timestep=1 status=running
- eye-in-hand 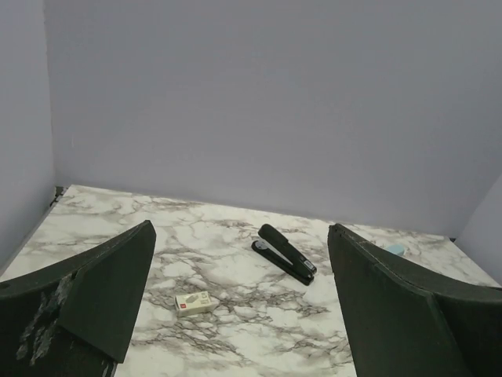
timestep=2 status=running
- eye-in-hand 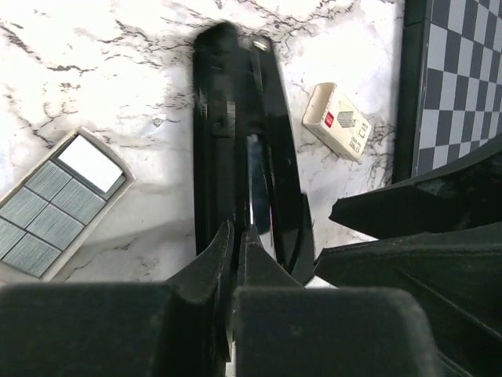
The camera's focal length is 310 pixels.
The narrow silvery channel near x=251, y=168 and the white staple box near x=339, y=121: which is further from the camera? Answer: The white staple box.
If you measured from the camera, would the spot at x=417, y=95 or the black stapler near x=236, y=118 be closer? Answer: The black stapler near x=236, y=118.
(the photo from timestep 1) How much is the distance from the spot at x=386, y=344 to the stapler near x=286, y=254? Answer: 55.6 centimeters.
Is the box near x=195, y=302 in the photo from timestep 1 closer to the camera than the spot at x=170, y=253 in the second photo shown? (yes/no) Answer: No.
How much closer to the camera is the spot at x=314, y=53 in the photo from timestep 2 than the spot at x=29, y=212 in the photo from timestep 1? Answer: 40.0 centimeters.
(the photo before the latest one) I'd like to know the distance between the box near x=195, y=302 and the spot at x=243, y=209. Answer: 35.1 centimeters.
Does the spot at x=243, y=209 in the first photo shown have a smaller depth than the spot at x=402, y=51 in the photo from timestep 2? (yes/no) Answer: No.
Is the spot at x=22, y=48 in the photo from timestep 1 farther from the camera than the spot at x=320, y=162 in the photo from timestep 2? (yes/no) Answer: Yes.
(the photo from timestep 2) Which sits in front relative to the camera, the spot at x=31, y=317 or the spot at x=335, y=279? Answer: The spot at x=31, y=317.
